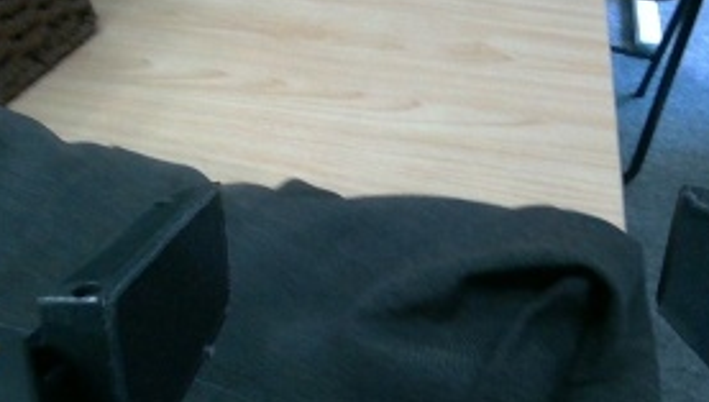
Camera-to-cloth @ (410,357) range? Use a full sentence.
The camera sees the cloth @ (410,357) at a depth of 13.8 centimetres.
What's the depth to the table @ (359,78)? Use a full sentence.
Along the camera's viewing axis, the table @ (359,78) is 32.7 centimetres out.
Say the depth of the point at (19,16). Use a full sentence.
Seen from the camera, the point at (19,16) lies at a depth of 30.8 centimetres.
